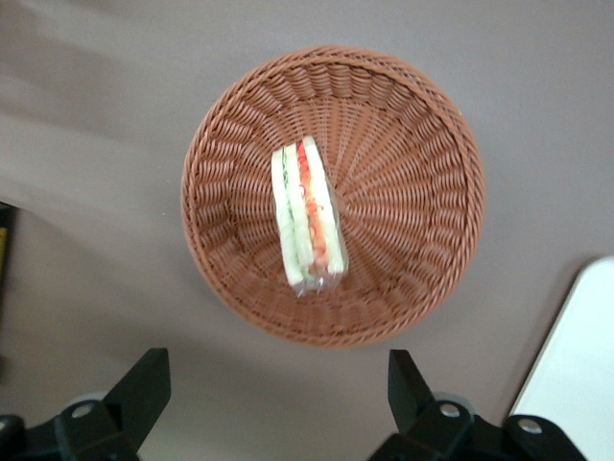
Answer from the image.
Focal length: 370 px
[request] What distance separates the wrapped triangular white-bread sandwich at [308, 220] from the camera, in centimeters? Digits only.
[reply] 32
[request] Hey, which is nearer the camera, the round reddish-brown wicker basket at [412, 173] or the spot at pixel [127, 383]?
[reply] spot at pixel [127, 383]
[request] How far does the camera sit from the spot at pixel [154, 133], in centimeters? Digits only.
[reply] 41
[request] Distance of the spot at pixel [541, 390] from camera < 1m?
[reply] yes
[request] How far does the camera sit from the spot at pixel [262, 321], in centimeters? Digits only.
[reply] 39
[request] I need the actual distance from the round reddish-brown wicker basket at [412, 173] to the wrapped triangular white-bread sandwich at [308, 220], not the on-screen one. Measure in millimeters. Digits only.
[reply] 137
